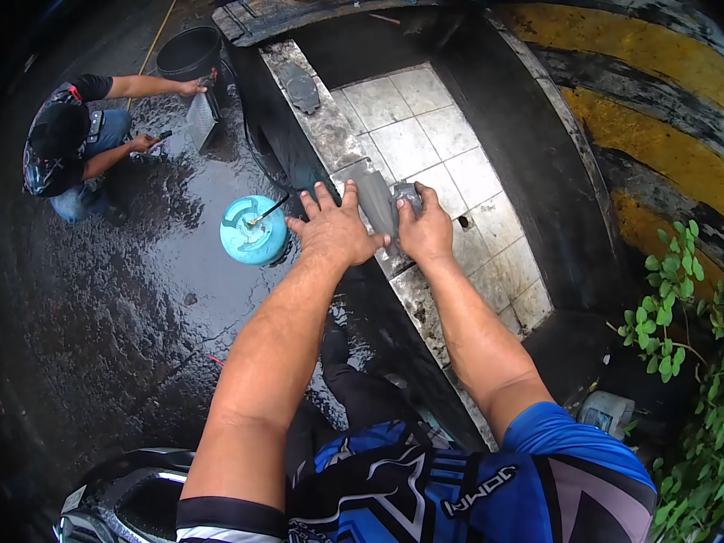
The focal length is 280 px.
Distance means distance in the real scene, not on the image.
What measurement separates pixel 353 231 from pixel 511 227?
2.828ft

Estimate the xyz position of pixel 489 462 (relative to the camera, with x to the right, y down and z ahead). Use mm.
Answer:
(123, 186, 204)

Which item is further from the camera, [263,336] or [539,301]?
[539,301]

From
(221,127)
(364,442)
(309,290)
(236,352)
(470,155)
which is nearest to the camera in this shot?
(236,352)

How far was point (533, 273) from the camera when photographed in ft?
3.26

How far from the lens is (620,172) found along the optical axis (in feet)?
1.78

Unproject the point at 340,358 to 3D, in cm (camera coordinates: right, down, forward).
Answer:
(-9.5, 37.7, 116.7)

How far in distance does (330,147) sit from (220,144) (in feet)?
3.33

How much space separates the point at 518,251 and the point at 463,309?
2.642ft

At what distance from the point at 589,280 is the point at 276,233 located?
1110mm

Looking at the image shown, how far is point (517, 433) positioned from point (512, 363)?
0.347ft

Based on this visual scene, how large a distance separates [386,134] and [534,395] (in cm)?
88.1

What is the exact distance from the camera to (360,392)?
0.77 m

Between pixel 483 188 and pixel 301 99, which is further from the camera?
pixel 483 188

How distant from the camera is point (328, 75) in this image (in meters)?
0.75

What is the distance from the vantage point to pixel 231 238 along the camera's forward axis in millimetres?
833

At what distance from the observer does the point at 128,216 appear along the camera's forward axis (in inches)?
39.05

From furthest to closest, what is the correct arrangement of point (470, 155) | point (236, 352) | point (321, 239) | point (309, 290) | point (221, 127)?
point (221, 127), point (470, 155), point (321, 239), point (309, 290), point (236, 352)

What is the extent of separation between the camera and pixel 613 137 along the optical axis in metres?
0.50

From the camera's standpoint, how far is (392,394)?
71.2cm

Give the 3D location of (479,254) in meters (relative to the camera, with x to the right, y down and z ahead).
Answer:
(0.424, -0.065, 0.946)

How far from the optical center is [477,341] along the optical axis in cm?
33.6
